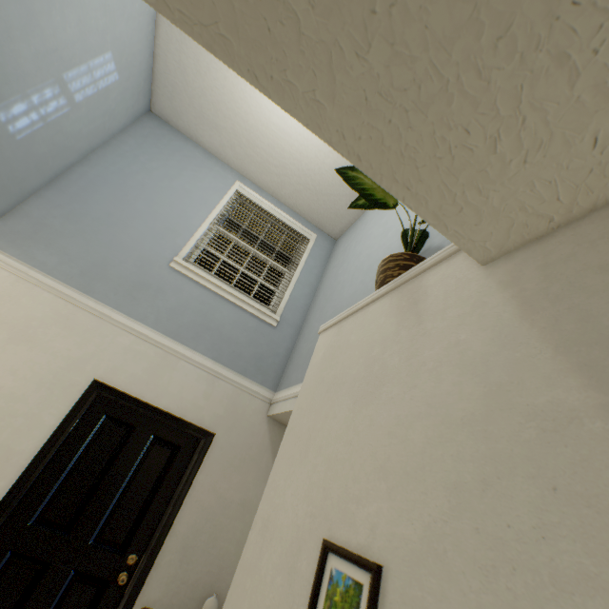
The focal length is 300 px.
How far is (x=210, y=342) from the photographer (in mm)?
3100

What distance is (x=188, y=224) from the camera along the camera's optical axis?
3.49 metres

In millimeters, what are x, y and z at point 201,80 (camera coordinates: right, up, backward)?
(-1131, 2455, -3336)

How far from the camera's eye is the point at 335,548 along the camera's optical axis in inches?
28.3

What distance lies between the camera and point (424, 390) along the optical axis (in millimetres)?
766

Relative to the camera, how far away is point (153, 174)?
352 cm

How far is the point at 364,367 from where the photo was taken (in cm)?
107

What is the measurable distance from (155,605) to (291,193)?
13.9 ft

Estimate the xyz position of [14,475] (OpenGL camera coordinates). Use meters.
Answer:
(-2.01, -1.19, -2.12)

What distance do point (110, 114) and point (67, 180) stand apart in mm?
842

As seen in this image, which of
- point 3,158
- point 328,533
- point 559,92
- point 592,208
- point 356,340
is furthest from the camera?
point 3,158

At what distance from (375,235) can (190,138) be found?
2.77 m

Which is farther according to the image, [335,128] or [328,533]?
[328,533]

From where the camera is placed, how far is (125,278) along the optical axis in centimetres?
295

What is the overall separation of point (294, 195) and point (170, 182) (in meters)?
1.54

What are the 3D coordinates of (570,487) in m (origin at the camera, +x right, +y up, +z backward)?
(0.37, -0.26, -0.43)

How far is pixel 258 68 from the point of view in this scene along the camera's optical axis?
62cm

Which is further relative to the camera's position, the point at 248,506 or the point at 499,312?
the point at 248,506

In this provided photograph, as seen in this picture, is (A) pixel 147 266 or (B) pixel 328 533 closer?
(B) pixel 328 533

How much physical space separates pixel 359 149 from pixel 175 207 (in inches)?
131

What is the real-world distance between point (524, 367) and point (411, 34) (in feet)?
2.04

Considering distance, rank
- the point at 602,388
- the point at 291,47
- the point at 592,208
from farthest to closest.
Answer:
1. the point at 592,208
2. the point at 291,47
3. the point at 602,388

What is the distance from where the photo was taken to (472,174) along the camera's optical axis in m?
0.65
